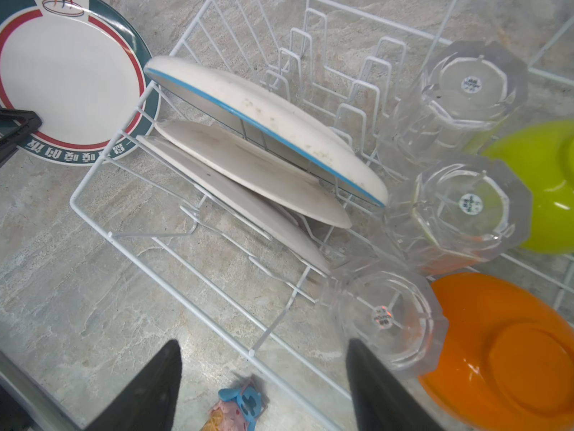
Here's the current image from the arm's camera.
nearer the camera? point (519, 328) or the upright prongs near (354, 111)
Point (519, 328)

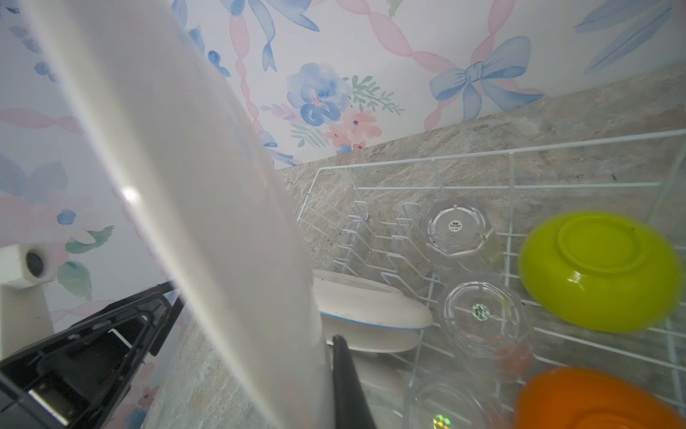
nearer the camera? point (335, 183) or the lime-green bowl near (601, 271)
The lime-green bowl near (601, 271)

